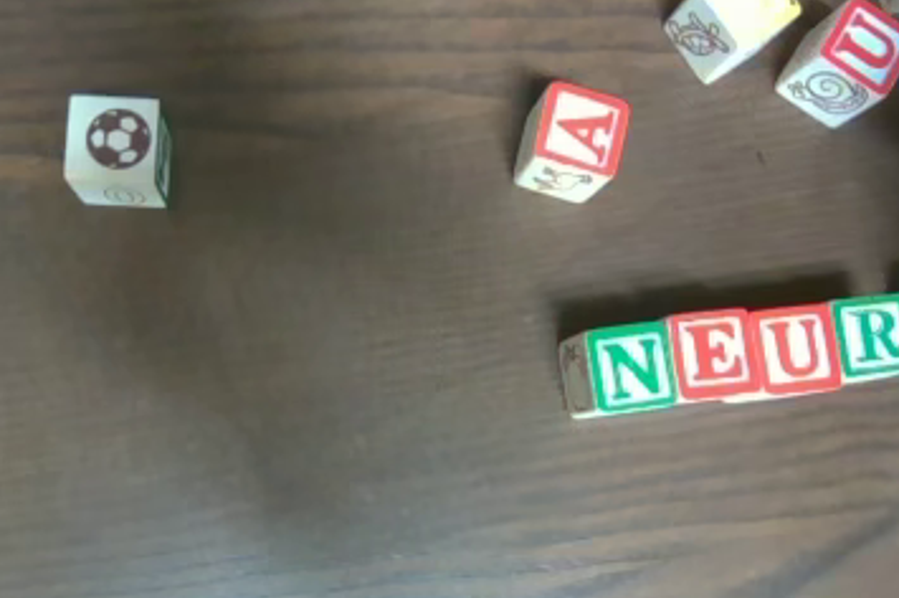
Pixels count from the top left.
> Ignore everything else; how wide is the cube at (115, 163)?
[A] 1.2 cm
[B] 0.7 cm
[C] 3.4 cm
[D] 2.0 cm
C
> How far off is the cube at (115, 163) from whoever took this picture?
[A] 18.2 cm
[B] 27.6 cm
B
